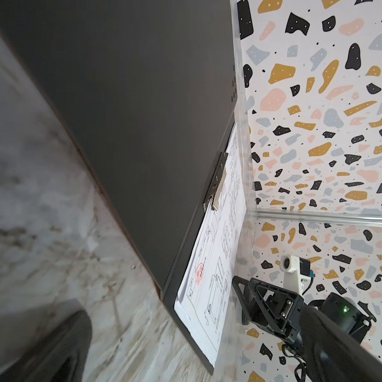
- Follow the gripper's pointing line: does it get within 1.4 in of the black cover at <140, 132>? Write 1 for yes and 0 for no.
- 0
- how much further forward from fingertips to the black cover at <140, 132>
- 55 mm
